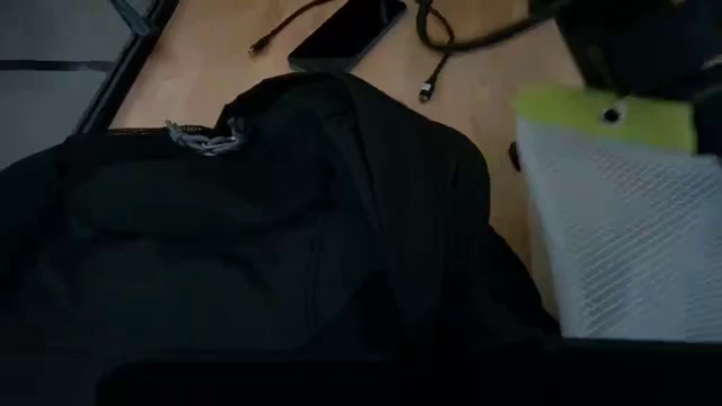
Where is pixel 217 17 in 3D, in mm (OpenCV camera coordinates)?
(-208, -269, 514)

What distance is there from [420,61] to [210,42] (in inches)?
11.22

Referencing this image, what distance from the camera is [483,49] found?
0.44m

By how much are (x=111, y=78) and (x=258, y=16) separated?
20.7cm

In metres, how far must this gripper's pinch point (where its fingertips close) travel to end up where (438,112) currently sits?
0.32

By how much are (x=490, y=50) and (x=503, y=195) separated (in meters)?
0.20

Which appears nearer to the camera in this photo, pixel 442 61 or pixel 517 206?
pixel 517 206

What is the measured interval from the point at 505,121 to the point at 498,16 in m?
0.17

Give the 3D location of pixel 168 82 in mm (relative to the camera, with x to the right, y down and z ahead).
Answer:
(-249, -158, 463)

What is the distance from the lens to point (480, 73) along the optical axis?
1.377ft

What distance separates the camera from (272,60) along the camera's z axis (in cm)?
46.4

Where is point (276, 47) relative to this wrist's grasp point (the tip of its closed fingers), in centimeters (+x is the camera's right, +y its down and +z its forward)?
(-12.3, -22.6, 36.4)

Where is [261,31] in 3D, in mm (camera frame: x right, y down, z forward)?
(-139, -238, 492)

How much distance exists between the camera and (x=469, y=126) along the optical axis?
0.39 m

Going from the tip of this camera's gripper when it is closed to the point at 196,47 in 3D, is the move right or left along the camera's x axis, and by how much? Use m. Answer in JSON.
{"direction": "left", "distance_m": 0.235}

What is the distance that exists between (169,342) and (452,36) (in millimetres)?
436

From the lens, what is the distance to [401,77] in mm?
429

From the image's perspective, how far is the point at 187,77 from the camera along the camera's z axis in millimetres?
464

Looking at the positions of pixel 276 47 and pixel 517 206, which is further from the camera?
pixel 276 47

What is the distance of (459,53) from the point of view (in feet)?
1.44

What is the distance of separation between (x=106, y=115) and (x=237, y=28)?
0.662 ft

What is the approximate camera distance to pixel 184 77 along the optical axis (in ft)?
1.52

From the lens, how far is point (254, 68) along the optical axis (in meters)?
0.46
